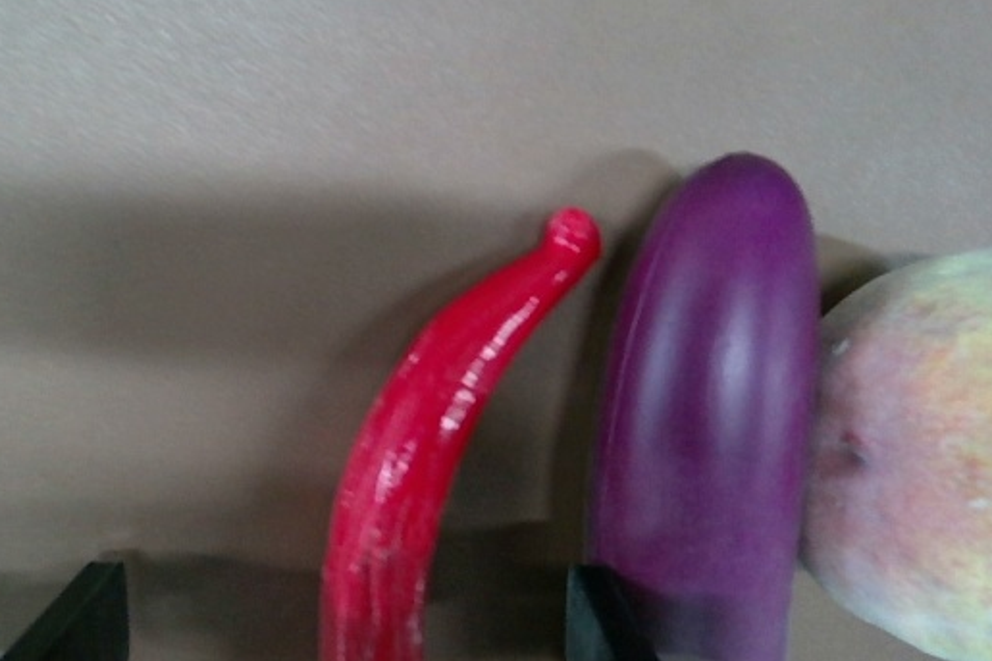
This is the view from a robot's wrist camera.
What's the left-right and up-down distance between where the gripper is pointing and the red chili at (422, 417) (meters)? Answer in a sentence.
You point straight at the red chili at (422, 417) after moving 0.015 metres right and 0.043 metres up.
wrist cam: the long glossy purple eggplant at (713, 353) above or below the jaws' center line, how far
[meters] Answer in a sentence.
In the tool frame, the long glossy purple eggplant at (713, 353)'s up/down displacement from the approach line is 0.056 metres up.
Give the lateral move that would center the gripper on the long glossy purple eggplant at (713, 353). [meters] Answer in a sentence.
The lateral offset of the long glossy purple eggplant at (713, 353) from the gripper fingertips is 0.063 metres right.
